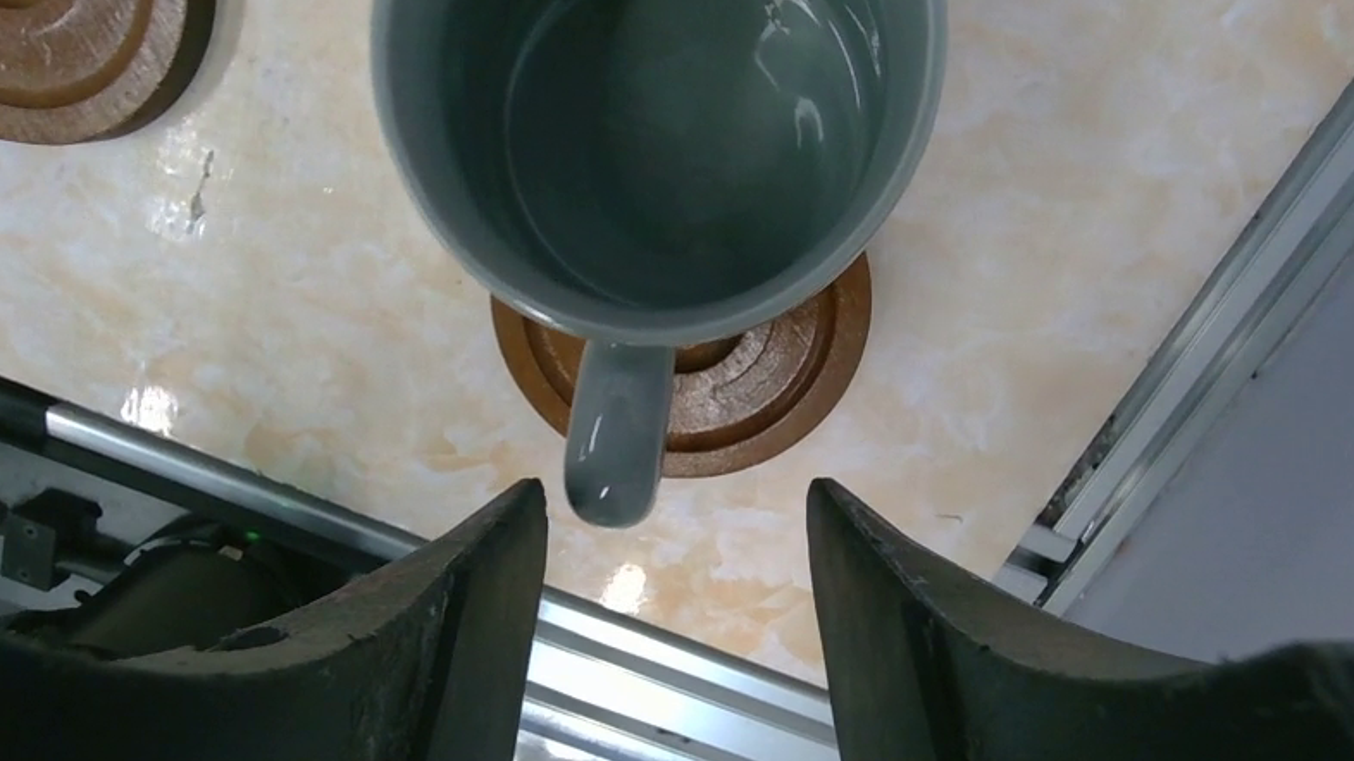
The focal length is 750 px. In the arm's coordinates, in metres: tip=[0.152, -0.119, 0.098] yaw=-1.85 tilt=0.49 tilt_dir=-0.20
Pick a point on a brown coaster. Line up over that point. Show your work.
Brown coaster: at (776, 377)
Spot straight below the gripper: (692, 357)
Gap right in the image: about 0.025 m
Gap up in the image: about -0.005 m
Image right, in the arm's axes = (cos(yaw), sin(yaw)) = (cos(-1.85), sin(-1.85)) = (-0.276, -0.961)
Image up, in the arm's axes = (-sin(yaw), cos(yaw)) = (0.961, -0.276)
Move = gap right * image right + gap up * image up = 0.025 * (-0.276, -0.961) + (-0.005) * (0.961, -0.276) = (-0.012, -0.023) m
Goal = tip + move = (0.152, -0.119) + (-0.012, -0.023) = (0.140, -0.142) m
Length of the move = sqrt((-0.012)^2 + (-0.023)^2) = 0.026 m
Already lined up (within 0.02 m)? 0.026 >= 0.02, so no
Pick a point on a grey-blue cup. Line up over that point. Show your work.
Grey-blue cup: at (655, 136)
Spot straight below the gripper: (692, 357)
Gap right in the image: about -0.010 m
Gap up in the image: about 0.064 m
Image right, in the arm's axes = (cos(yaw), sin(yaw)) = (cos(-1.85), sin(-1.85)) = (-0.276, -0.961)
Image up, in the arm's axes = (-sin(yaw), cos(yaw)) = (0.961, -0.276)
Move = gap right * image right + gap up * image up = -0.010 * (-0.276, -0.961) + 0.064 * (0.961, -0.276) = (0.064, -0.008) m
Goal = tip + move = (0.152, -0.119) + (0.064, -0.008) = (0.216, -0.127) m
Length of the move = sqrt(0.064^2 + (-0.008)^2) = 0.064 m
Already lined up (within 0.02 m)? 0.064 >= 0.02, so no
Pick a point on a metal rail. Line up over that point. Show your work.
Metal rail: at (689, 663)
Spot straight below the gripper: (692, 357)
Gap right in the image: about 0.000 m
Gap up in the image: about -0.124 m
Image right, in the arm's axes = (cos(yaw), sin(yaw)) = (cos(-1.85), sin(-1.85)) = (-0.276, -0.961)
Image up, in the arm's axes = (-sin(yaw), cos(yaw)) = (0.961, -0.276)
Move = gap right * image right + gap up * image up = 0.000 * (-0.276, -0.961) + (-0.124) * (0.961, -0.276) = (-0.119, 0.034) m
Goal = tip + move = (0.152, -0.119) + (-0.119, 0.034) = (0.033, -0.085) m
Length of the move = sqrt((-0.119)^2 + 0.034^2) = 0.124 m
Already lined up (within 0.02 m)? 0.124 >= 0.02, so no
